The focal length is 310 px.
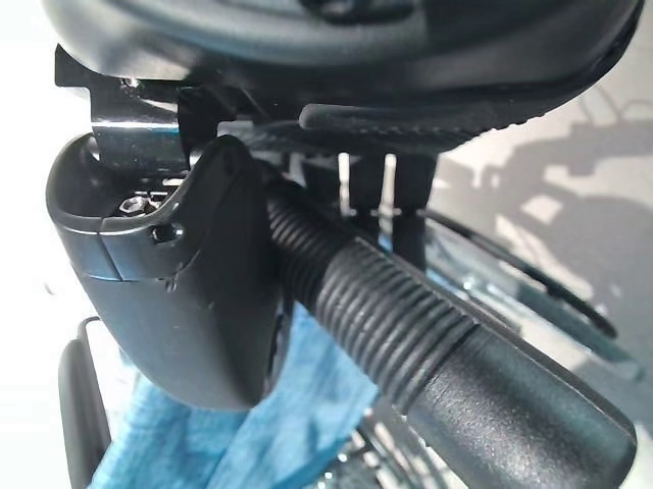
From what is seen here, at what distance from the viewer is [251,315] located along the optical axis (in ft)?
0.24

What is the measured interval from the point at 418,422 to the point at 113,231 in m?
0.07

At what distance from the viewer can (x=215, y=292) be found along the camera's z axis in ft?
0.20

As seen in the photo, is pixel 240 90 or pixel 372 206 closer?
pixel 240 90

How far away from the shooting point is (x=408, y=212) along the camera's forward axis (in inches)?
4.84

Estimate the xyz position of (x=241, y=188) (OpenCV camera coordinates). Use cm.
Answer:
(-1.8, -1.4, 6.5)

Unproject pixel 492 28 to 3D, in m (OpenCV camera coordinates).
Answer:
(0.025, -0.034, 0.045)

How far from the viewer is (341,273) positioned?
7.7cm

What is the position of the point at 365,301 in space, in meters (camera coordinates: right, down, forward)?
(0.010, 0.011, 0.073)

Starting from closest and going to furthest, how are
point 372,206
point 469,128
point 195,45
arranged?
point 195,45 < point 469,128 < point 372,206

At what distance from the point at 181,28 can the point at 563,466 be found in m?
0.09

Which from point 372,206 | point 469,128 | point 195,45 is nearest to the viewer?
point 195,45

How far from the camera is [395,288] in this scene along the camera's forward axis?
73 millimetres

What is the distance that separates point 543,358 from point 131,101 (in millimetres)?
94

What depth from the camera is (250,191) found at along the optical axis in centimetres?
6.9

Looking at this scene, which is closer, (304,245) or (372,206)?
(304,245)

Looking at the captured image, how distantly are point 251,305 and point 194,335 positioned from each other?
0.01 metres

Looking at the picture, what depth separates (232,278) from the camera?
0.213 feet

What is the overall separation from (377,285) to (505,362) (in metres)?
0.03

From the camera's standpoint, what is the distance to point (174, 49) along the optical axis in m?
0.05

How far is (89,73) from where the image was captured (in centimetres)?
5.5

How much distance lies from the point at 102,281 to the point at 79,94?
1.49 inches

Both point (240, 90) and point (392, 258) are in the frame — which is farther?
point (392, 258)
